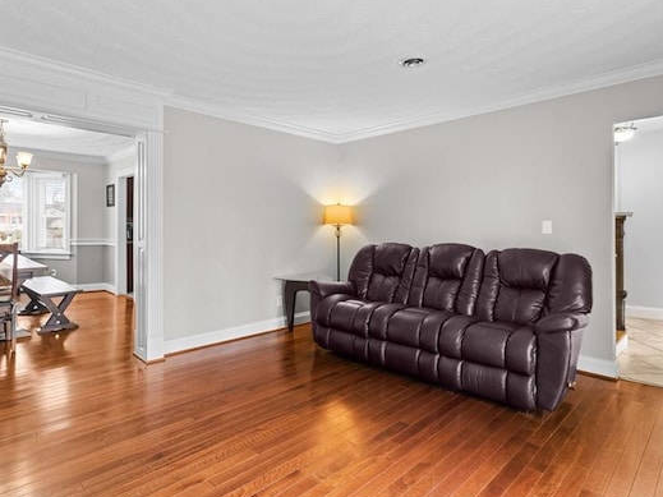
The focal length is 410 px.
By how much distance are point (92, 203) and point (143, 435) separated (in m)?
6.15

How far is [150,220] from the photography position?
11.9 feet

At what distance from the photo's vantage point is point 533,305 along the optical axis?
328 centimetres

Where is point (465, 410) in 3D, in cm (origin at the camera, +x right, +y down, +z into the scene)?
(89, 108, 284)

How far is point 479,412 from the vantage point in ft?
9.27

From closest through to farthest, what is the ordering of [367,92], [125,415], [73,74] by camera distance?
[125,415]
[73,74]
[367,92]

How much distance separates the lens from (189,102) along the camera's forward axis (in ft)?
12.8

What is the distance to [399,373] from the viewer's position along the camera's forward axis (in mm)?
3490

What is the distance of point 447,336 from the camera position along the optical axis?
306 centimetres

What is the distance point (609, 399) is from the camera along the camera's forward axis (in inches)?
121

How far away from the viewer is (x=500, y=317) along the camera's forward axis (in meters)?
3.41

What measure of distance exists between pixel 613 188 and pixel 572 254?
2.34 ft

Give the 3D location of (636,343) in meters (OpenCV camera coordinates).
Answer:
(3.12, 0.97, 4.47)

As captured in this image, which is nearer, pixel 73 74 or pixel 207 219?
pixel 73 74

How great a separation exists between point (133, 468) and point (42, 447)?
604 mm

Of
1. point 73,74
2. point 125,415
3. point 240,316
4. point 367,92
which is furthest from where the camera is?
point 240,316

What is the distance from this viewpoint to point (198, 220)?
407cm

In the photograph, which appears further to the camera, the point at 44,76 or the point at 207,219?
the point at 207,219

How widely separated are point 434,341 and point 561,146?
2071 millimetres

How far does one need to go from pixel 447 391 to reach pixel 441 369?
0.20 meters

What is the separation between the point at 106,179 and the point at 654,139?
8.43 m

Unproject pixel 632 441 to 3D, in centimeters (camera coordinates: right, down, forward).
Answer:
(170, 109, 247)

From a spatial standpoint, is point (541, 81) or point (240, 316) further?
point (240, 316)
